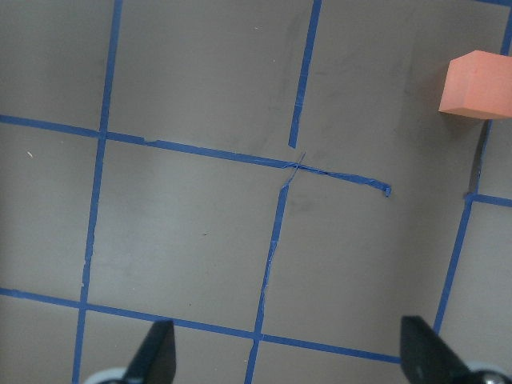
<question>Is the orange block located on the left relative to the gripper in this image?</question>
<answer>No.</answer>
<question>How much up-down offset separates the orange block from the TCP's approach line in the tool frame, in mm?</question>
<answer>Up 142 mm.</answer>
